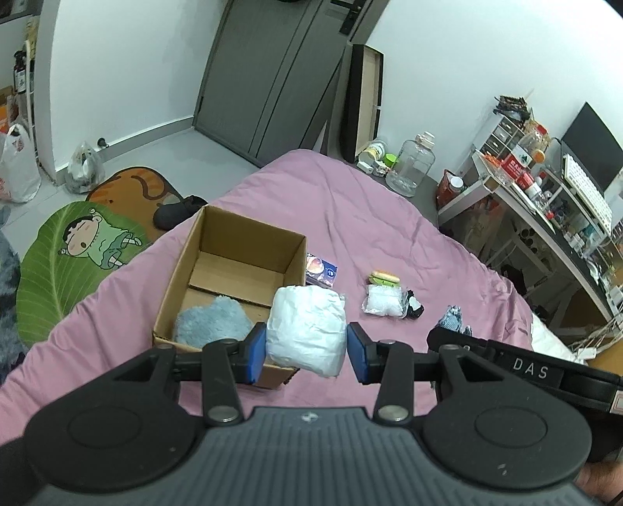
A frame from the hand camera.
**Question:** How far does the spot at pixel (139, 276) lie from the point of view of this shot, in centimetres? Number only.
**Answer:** 35.8

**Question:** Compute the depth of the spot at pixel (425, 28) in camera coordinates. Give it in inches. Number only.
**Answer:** 32.3

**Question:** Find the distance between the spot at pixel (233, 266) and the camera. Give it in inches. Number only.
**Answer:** 17.2

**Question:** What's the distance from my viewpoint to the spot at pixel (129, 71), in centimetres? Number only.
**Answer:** 88.7

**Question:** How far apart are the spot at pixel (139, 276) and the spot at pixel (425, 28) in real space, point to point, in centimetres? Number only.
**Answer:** 127.7

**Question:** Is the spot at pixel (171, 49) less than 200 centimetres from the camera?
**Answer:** Yep.

